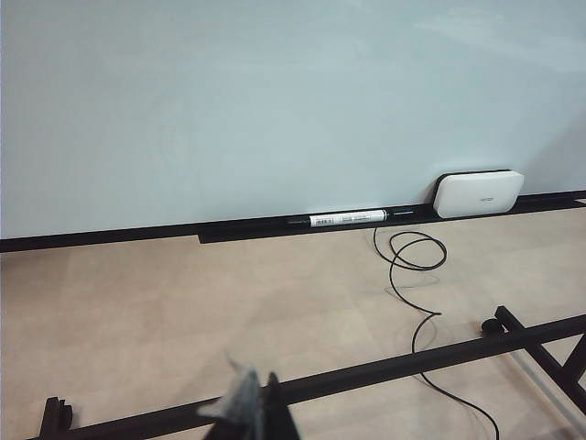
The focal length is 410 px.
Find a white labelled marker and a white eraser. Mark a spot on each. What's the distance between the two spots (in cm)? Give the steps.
White labelled marker: pixel (346, 218), depth: about 54.0 cm
White eraser: pixel (478, 192), depth: about 56.3 cm
Gap in the image plane: about 18.3 cm
Depth gap = 56.3 - 54.0 = 2.3 cm
Total distance = sqrt(gap in the image plane^2 + depth gap^2) = sqrt(18.3^2 + 2.3^2) = 18.4 cm
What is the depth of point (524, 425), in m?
1.059
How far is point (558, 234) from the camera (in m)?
1.851
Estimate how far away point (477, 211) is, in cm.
57.7
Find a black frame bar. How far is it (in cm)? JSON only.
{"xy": [412, 362], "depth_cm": 79.5}
